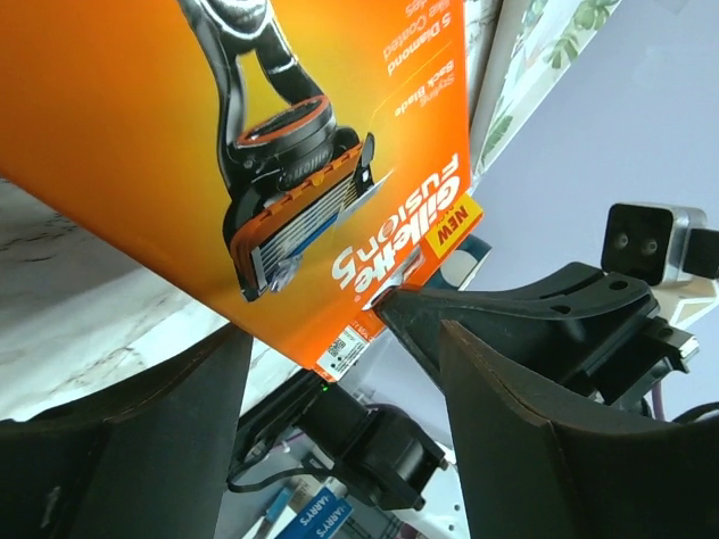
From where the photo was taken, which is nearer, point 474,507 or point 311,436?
point 474,507

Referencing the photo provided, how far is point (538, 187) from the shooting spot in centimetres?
58.1

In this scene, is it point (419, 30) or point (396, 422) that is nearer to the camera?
point (419, 30)

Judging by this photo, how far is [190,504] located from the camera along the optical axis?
9.7cm

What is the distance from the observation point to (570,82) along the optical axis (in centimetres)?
52.6

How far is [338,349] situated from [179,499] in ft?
0.274

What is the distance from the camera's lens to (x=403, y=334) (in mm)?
181

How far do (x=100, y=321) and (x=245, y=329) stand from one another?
59 millimetres

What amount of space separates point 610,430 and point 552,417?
0.010m

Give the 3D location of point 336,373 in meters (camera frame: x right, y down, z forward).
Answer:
(-0.009, 0.041, 0.174)

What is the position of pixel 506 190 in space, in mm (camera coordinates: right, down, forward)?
(200, -107, 601)

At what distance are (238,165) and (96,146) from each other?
25mm

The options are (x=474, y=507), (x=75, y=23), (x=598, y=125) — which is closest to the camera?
(x=75, y=23)

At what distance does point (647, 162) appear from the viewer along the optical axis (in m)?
0.514

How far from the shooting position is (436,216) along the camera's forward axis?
17.2cm

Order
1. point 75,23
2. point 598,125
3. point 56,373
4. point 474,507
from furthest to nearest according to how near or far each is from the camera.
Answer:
1. point 598,125
2. point 56,373
3. point 474,507
4. point 75,23

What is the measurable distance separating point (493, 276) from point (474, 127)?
340 mm

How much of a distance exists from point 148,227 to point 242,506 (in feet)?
2.132

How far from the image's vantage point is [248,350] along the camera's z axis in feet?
0.475

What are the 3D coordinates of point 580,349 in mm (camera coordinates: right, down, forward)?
(99, 36, 197)

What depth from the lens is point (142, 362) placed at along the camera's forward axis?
7.15 inches

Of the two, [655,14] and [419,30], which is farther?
[655,14]

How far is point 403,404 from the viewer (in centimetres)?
81.5
